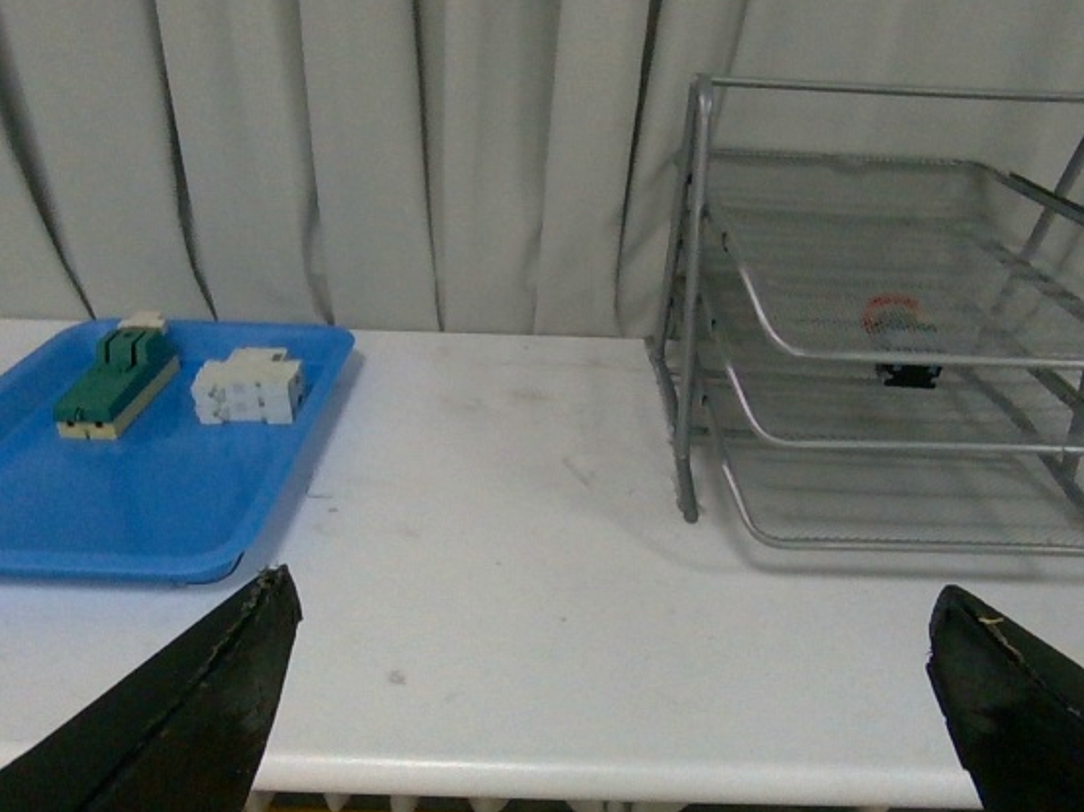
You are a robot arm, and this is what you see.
Prompt: Teleop here, how wide is the white terminal block at [253, 383] so I can set the jaws? Measure in mm.
Response: approximately 86 mm

